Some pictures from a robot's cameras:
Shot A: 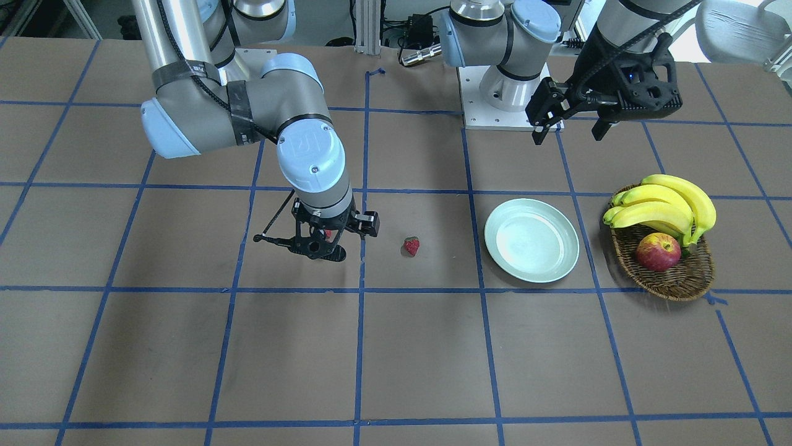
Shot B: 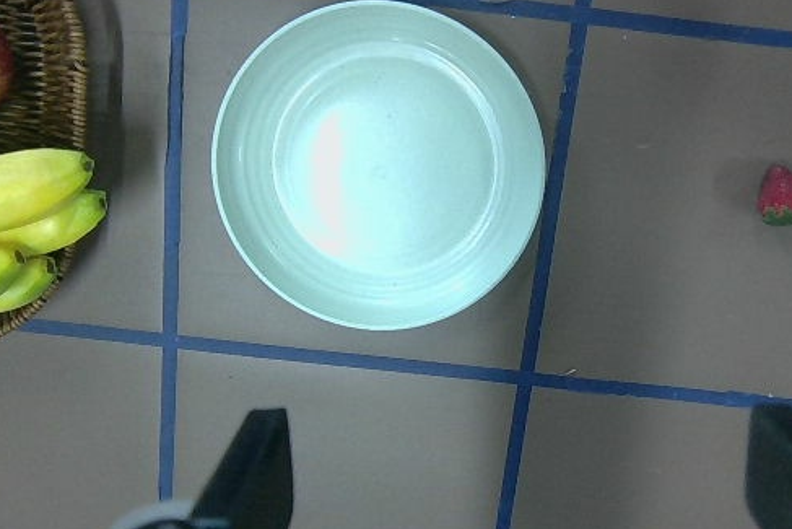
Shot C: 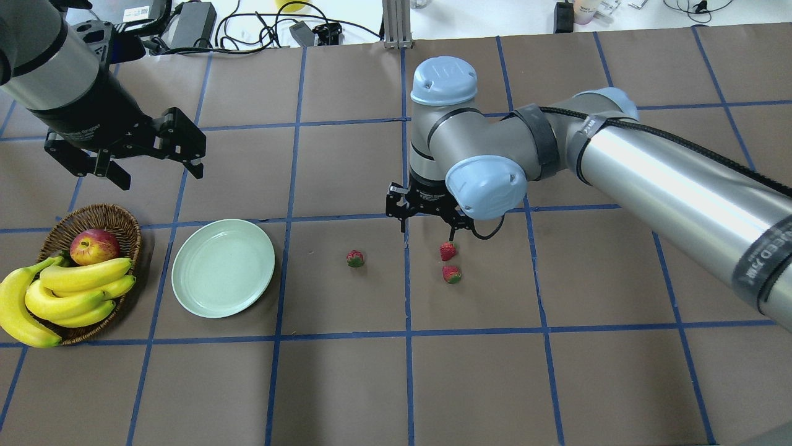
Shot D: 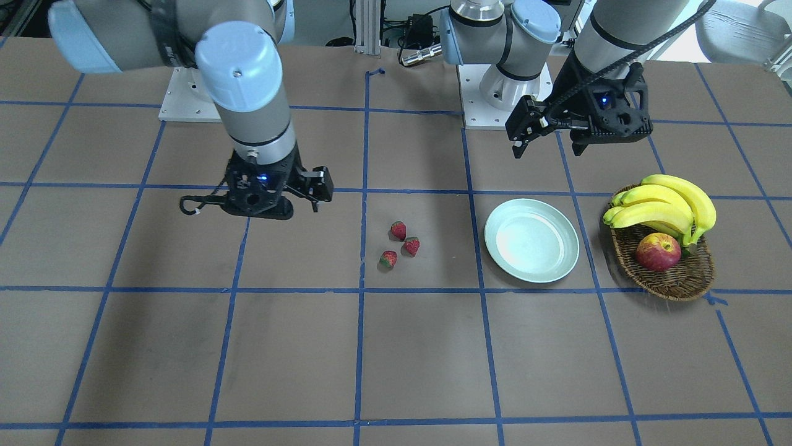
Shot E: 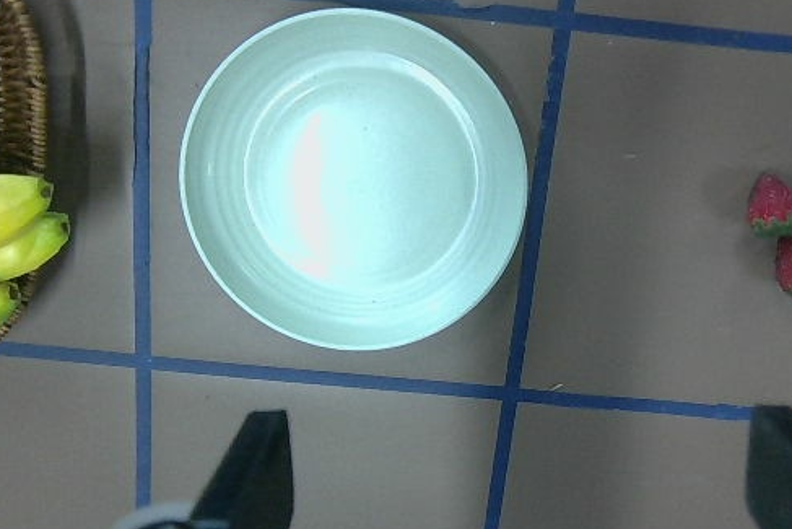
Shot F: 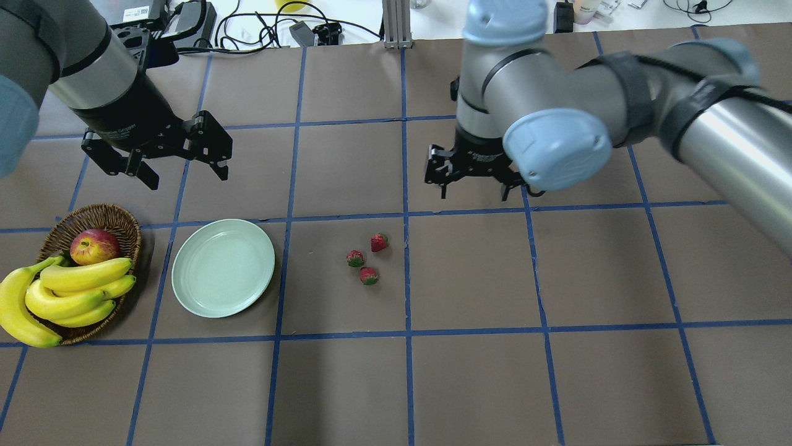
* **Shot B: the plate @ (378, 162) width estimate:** 197 mm.
